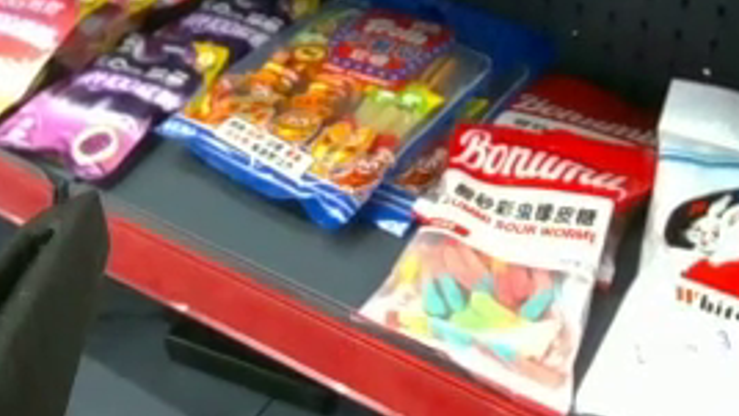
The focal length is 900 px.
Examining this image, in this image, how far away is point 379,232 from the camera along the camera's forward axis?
56.4 cm

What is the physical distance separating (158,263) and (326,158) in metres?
0.124

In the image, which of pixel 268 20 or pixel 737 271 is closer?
pixel 737 271

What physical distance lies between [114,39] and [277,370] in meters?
0.398

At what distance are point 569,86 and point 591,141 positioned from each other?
121 millimetres

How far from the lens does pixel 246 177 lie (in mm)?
577

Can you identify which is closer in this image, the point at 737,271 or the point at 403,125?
the point at 737,271

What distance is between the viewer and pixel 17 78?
69.1 centimetres

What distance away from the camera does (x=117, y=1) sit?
29.32 inches

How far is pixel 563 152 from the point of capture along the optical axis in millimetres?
543

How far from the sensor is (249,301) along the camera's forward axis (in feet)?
1.768

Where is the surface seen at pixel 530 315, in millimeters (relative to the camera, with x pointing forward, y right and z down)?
(485, 88, 58)

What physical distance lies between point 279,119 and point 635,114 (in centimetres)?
24.7

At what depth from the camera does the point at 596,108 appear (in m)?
0.641

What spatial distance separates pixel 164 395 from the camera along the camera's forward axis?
0.976m

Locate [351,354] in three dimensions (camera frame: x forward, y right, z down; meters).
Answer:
(0.508, -0.008, 0.083)

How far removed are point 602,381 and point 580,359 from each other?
0.071 feet

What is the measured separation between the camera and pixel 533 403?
18.17 inches

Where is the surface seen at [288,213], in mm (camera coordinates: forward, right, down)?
(578, -50, 4)

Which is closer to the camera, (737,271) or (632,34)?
(737,271)

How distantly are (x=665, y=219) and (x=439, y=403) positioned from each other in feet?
0.530
